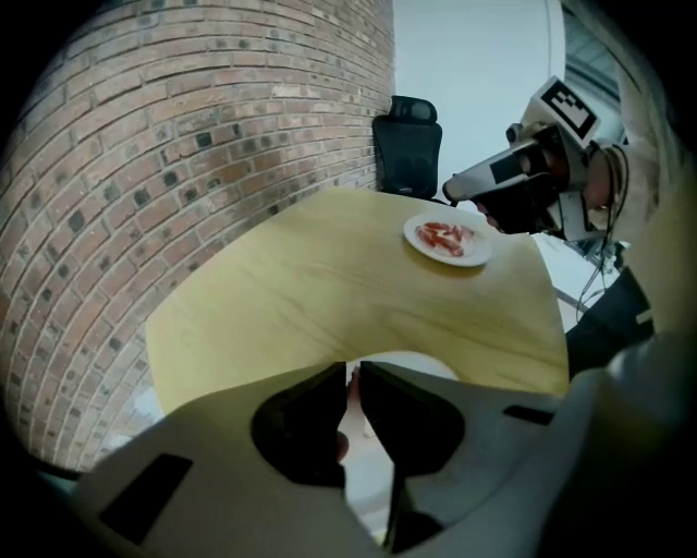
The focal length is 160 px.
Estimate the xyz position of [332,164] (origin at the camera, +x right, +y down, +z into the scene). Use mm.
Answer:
(-90, -566, 701)

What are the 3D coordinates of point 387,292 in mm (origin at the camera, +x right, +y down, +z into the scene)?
(44, 16, 197)

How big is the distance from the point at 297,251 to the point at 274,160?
0.46m

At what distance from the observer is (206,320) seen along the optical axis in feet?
0.61

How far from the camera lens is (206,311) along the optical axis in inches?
7.76

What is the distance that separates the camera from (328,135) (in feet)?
1.96

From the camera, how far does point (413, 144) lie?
0.86 meters

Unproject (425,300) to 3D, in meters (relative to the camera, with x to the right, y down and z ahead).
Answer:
(0.088, 0.024, 0.185)

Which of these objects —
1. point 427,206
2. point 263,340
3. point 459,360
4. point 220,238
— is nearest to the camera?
point 459,360

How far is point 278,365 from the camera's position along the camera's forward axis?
0.478 ft

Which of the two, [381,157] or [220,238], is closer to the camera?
[220,238]

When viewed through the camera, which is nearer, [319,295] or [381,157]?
[319,295]

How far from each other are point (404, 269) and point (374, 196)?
28.5 centimetres

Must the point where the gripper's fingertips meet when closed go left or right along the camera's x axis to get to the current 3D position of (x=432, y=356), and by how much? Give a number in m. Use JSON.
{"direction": "right", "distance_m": 0.070}

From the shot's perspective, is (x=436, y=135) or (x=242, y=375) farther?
(x=436, y=135)

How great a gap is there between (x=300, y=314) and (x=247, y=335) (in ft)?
0.23

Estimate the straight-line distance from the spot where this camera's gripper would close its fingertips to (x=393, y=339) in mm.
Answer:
59

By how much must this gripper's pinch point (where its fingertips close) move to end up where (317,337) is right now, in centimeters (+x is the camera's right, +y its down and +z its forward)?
(-4.3, 0.7, 5.5)

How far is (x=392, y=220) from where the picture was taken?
31.6 centimetres

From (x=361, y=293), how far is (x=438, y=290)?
9.8cm

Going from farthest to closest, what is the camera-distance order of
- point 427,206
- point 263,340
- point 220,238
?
1. point 220,238
2. point 427,206
3. point 263,340

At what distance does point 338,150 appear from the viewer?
27.02 inches

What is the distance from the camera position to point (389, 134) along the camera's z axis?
80.7 centimetres

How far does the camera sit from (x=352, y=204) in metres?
0.39

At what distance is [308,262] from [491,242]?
0.34 metres

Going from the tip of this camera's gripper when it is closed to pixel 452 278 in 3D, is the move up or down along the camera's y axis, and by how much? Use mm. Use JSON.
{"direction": "up", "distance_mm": 55}

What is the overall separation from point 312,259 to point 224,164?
44.4 cm
